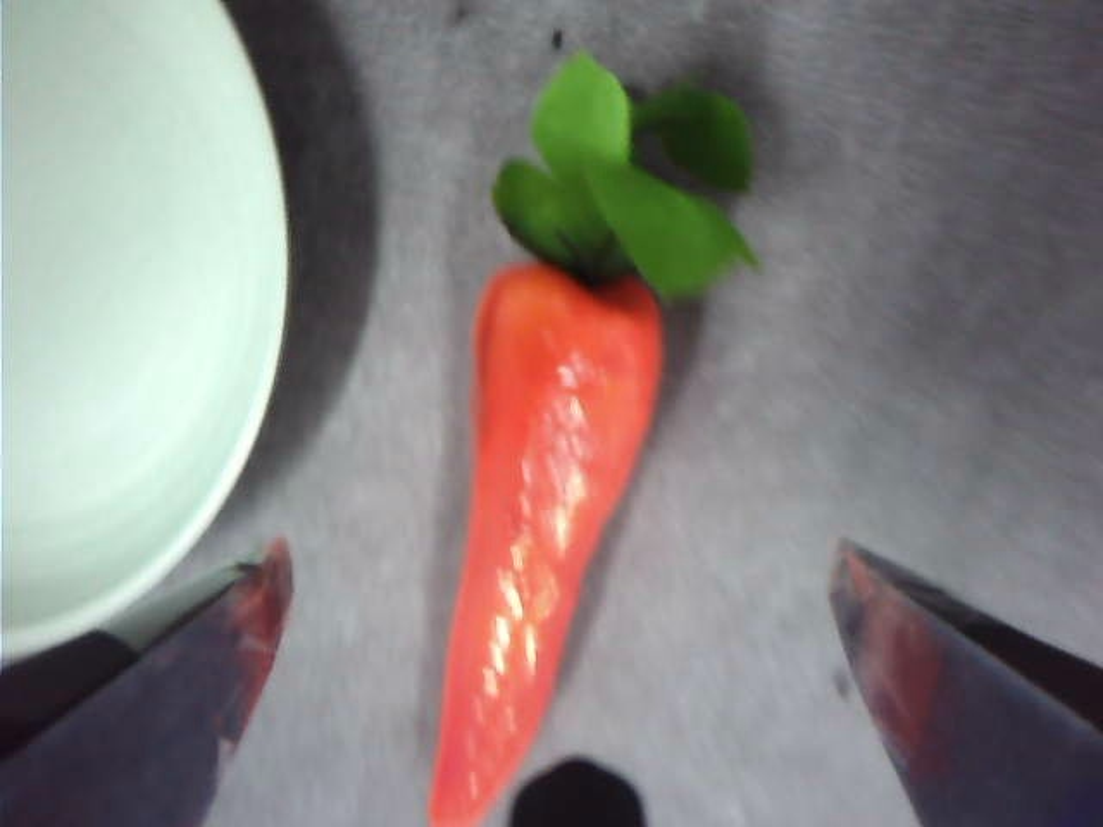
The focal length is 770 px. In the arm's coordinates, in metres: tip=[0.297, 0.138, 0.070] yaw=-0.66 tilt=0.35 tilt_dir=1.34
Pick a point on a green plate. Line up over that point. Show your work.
Green plate: pixel (121, 310)
Spot straight below the gripper: (587, 522)
Error right in the picture ~ -0.130 m
Error up in the picture ~ 0.046 m
Picture right, in the arm's axes = (cos(yaw), sin(yaw)) = (cos(-0.66), sin(-0.66)) = (0.790, -0.613)
Picture up, in the arm's axes = (-sin(yaw), cos(yaw)) = (0.613, 0.790)
Move = error right * picture right + error up * picture up = -0.130 * (0.790, -0.613) + 0.046 * (0.613, 0.790) = (-0.075, 0.116) m
Goal = tip + move = (0.297, 0.138) + (-0.075, 0.116) = (0.222, 0.254) m
Length of the move = sqrt((-0.075)**2 + 0.116**2) = 0.138 m
Lined up to begin with (within 0.02 m)? 0.138 >= 0.02, so no
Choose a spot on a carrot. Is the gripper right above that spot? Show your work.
Carrot: pixel (552, 464)
Spot straight below the gripper: (587, 522)
Error right in the picture ~ -0.008 m
Error up in the picture ~ 0.013 m
Picture right, in the arm's axes = (cos(yaw), sin(yaw)) = (cos(-0.66), sin(-0.66)) = (0.790, -0.613)
Picture up, in the arm's axes = (-sin(yaw), cos(yaw)) = (0.613, 0.790)
Move = error right * picture right + error up * picture up = -0.008 * (0.790, -0.613) + 0.013 * (0.613, 0.790) = (0.002, 0.015) m
Goal = tip + move = (0.297, 0.138) + (0.002, 0.015) = (0.299, 0.153) m
Length of the move = sqrt(0.002**2 + 0.015**2) = 0.015 m
Lined up (within 0.02 m)? 0.015 < 0.02, so yes
